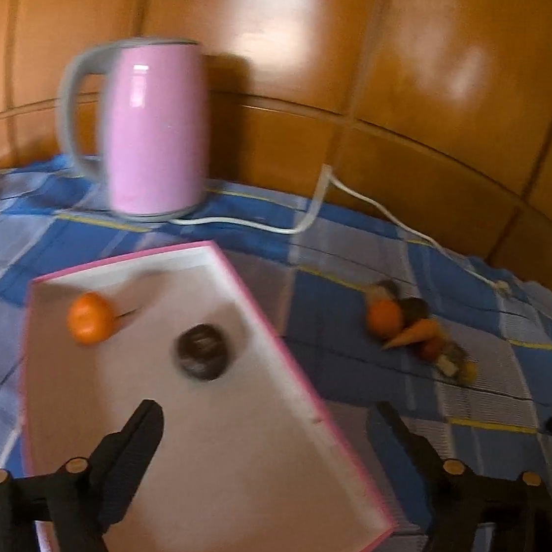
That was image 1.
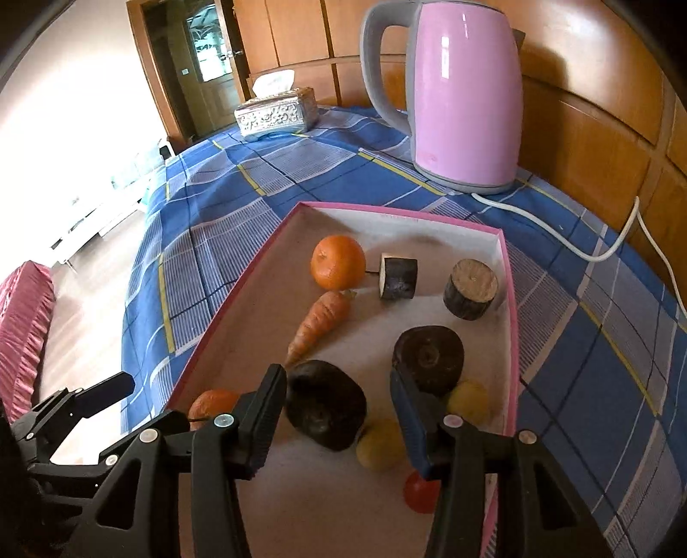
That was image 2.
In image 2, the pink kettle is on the right.
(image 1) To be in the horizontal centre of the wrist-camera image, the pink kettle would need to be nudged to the right.
